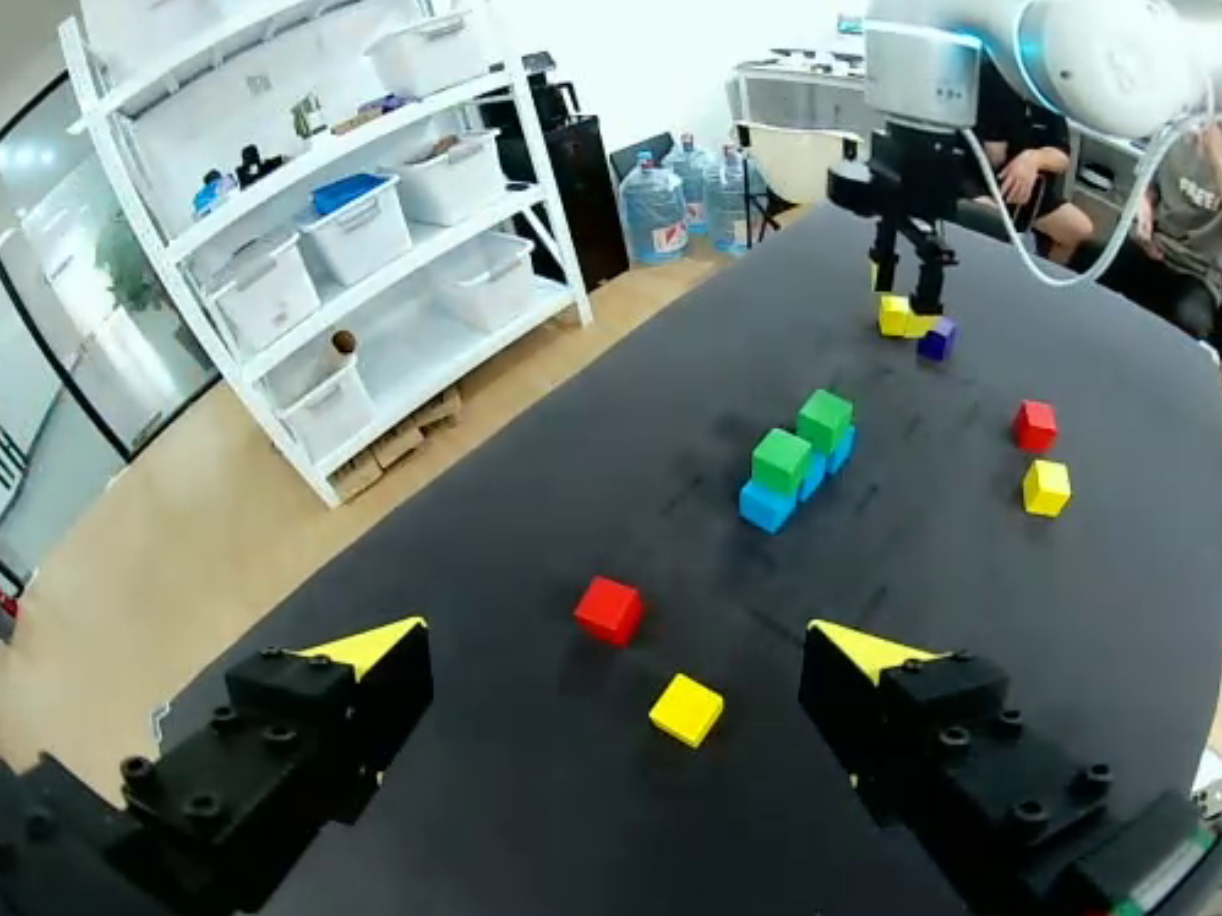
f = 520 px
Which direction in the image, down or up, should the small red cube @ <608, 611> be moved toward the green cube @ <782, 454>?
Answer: up
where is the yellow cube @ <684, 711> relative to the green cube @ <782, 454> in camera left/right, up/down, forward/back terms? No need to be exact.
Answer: left: 3 inches, then down: 5 inches, then back: 3 inches
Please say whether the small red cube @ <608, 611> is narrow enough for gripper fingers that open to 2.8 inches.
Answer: yes
